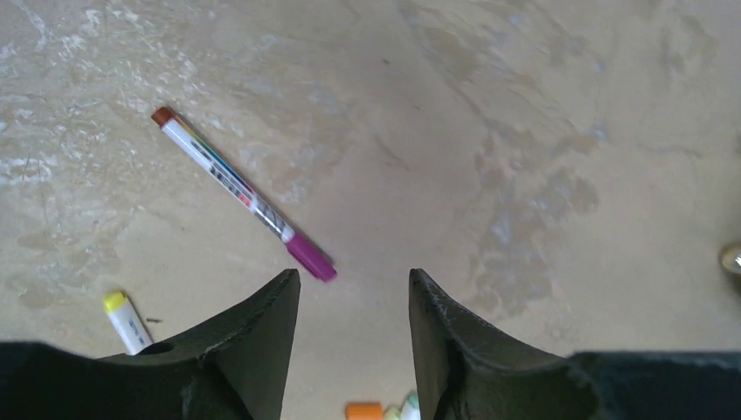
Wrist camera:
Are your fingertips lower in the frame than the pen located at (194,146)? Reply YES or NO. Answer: YES
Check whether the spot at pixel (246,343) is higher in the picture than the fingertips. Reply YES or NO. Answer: NO
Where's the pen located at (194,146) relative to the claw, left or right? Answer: left
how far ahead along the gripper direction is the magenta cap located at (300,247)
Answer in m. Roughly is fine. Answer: around 0.06 m
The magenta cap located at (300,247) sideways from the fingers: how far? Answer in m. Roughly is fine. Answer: left 0.04 m
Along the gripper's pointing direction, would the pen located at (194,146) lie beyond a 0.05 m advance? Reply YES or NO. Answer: YES
